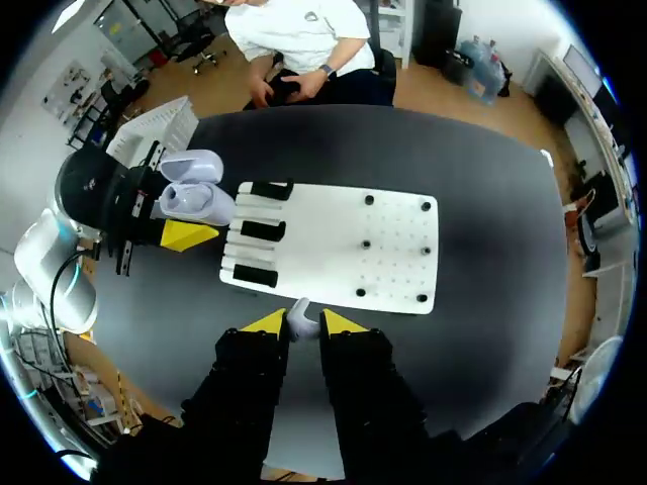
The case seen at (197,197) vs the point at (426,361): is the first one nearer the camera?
yes

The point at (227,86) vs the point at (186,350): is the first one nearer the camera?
no

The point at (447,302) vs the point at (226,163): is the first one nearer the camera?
yes

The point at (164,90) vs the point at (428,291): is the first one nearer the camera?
no

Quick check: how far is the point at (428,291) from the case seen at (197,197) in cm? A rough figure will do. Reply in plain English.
~27 cm

